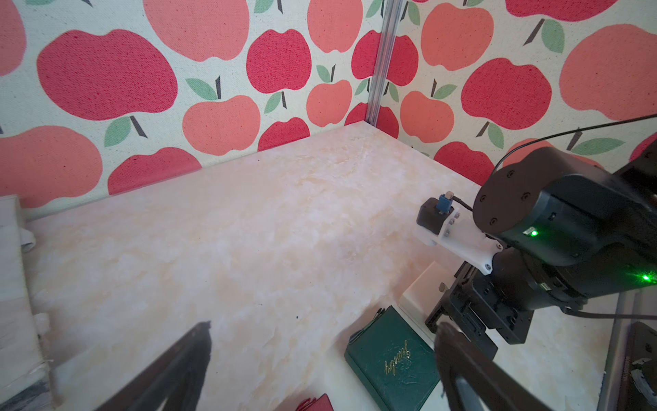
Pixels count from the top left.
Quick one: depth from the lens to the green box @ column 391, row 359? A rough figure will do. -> 0.26 m
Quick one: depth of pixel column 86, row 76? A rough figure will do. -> 0.39 m
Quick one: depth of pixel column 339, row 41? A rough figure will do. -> 0.66 m
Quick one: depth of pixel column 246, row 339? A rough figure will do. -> 0.30 m
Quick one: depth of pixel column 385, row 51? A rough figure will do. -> 0.74 m
